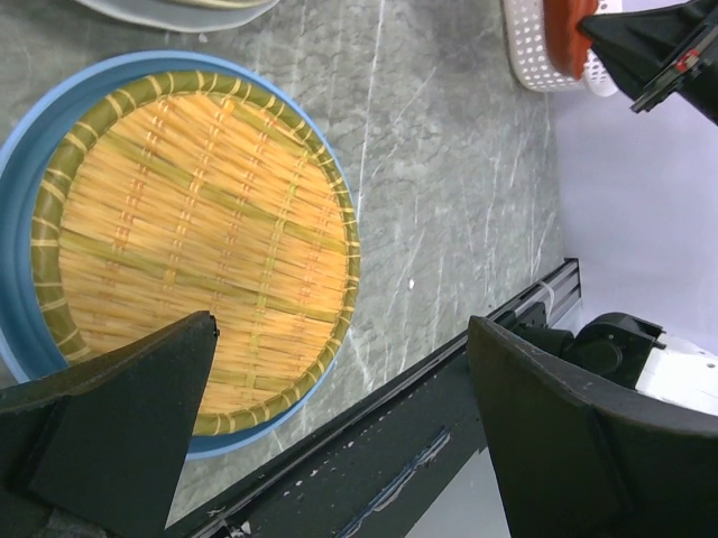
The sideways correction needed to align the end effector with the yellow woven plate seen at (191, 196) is 8 cm to the left.
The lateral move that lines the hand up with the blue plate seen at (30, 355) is 11 cm to the left.
